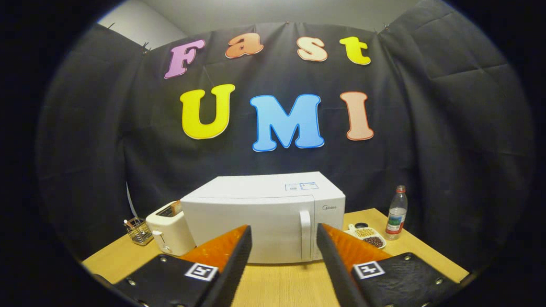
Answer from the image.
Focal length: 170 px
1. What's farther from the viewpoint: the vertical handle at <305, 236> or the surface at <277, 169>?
The surface at <277, 169>
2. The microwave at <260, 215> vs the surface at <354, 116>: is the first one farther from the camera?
No
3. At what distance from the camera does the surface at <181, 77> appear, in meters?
0.84 m
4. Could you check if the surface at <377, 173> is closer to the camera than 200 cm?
Yes
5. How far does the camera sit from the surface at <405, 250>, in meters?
0.31 m
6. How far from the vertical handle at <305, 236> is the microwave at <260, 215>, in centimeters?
12 cm
